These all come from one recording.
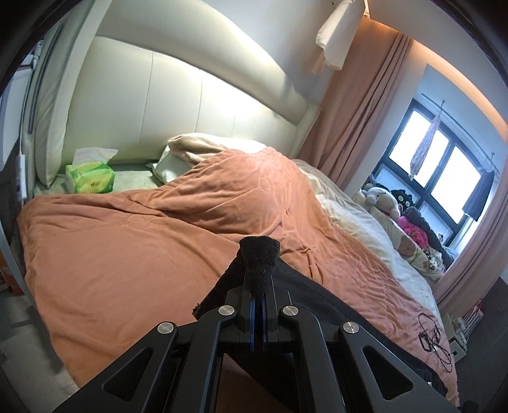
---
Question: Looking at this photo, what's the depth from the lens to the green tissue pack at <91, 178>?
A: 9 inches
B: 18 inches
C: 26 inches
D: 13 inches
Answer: D

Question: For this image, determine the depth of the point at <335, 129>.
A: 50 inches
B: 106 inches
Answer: A

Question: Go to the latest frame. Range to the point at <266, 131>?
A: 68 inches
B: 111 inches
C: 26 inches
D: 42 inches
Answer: D

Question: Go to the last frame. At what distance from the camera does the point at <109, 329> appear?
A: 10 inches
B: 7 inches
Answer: B

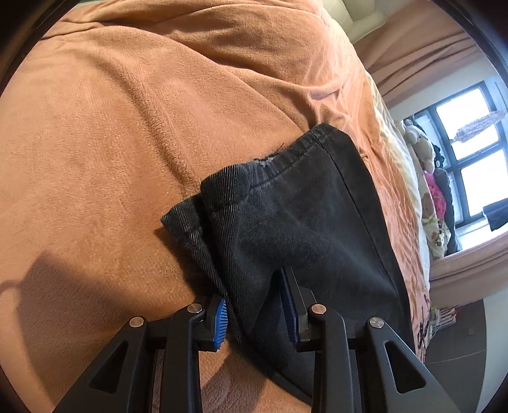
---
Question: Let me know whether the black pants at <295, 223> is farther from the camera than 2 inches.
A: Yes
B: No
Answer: A

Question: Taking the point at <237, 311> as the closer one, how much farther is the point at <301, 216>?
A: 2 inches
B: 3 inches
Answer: A

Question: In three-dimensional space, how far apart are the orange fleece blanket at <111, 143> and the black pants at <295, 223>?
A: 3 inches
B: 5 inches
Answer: B

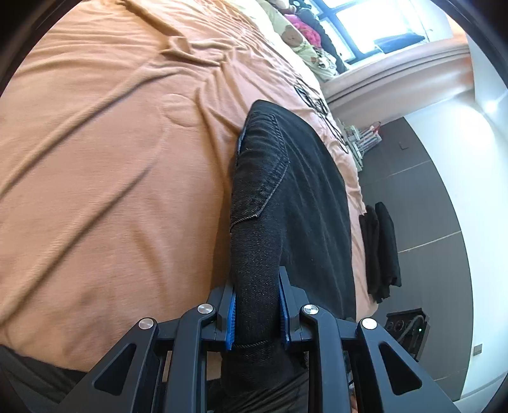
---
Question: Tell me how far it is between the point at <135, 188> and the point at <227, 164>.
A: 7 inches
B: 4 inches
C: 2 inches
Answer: B

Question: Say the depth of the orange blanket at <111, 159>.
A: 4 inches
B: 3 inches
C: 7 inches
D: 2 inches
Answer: A

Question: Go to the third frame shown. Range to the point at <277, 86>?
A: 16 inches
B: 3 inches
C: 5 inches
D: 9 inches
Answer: A

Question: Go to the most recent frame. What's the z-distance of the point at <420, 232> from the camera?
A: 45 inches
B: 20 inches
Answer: A

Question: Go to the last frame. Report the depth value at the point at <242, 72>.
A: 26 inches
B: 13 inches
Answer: B

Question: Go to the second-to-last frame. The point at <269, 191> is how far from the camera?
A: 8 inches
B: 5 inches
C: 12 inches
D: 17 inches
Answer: B

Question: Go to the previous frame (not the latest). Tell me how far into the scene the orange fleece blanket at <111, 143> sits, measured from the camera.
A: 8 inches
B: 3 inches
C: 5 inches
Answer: B

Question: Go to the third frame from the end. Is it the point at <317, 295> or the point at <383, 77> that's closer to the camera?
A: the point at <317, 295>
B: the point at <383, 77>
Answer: A

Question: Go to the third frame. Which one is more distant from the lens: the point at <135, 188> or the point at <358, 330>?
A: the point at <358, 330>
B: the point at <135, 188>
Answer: B

